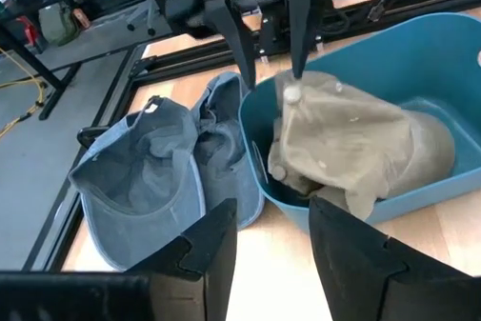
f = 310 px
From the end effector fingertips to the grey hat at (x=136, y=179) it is 44.6 cm.
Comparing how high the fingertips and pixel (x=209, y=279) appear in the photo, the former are higher.
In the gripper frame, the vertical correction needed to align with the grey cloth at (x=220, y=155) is 10.5 cm down.
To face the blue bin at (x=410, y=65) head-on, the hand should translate 20.6 cm right and 3.6 cm up.
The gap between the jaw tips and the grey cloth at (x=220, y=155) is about 38.3 cm.
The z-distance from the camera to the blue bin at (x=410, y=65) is 39.8 cm.
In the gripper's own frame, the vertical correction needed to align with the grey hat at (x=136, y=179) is 15.0 cm down.
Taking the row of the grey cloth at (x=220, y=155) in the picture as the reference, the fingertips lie below it.
